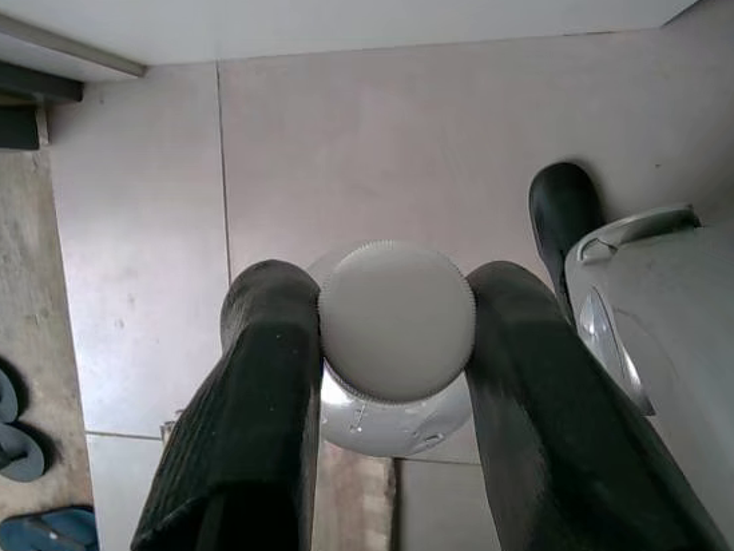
Is point 570,22 set back farther from the camera than point 491,309? Reply YES or NO.

YES

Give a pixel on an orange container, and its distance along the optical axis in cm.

There isn't an orange container in this view.

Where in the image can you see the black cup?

I can't answer that: there isn't a black cup in the photo.

